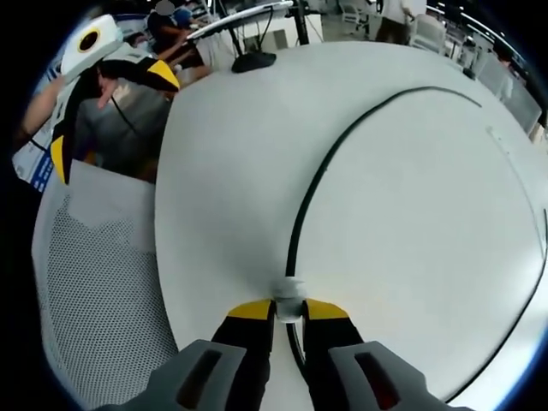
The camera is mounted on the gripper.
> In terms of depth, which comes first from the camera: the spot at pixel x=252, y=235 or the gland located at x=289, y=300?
The gland located at x=289, y=300.
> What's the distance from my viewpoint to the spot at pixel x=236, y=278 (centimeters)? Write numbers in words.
Fourteen centimetres.
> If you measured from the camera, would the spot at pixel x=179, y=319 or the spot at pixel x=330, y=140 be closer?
The spot at pixel x=179, y=319.
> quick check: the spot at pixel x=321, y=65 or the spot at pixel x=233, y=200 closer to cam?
The spot at pixel x=233, y=200.
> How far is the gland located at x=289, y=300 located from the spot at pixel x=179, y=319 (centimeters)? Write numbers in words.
Eleven centimetres.
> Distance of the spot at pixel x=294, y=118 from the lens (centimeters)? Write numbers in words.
Twenty centimetres.
